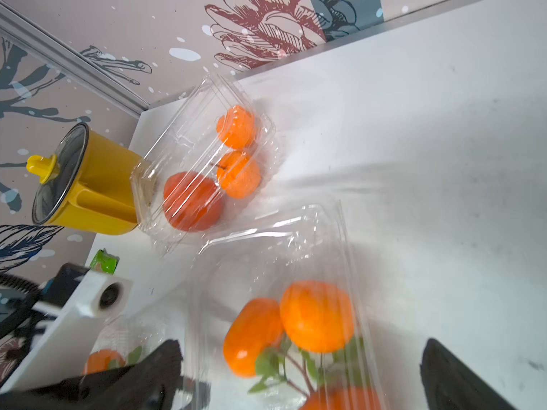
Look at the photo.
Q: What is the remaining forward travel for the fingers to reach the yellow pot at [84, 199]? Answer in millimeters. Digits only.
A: 260
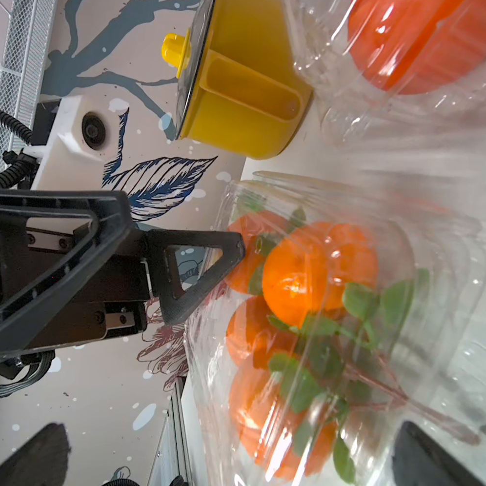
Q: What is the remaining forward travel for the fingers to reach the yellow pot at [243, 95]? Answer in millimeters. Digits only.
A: 253
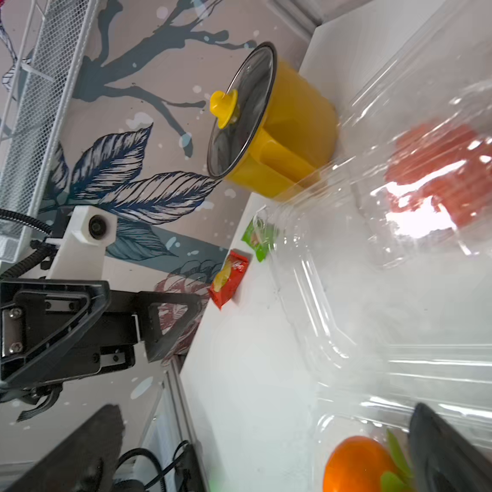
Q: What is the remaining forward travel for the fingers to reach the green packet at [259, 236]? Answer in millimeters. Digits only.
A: 377
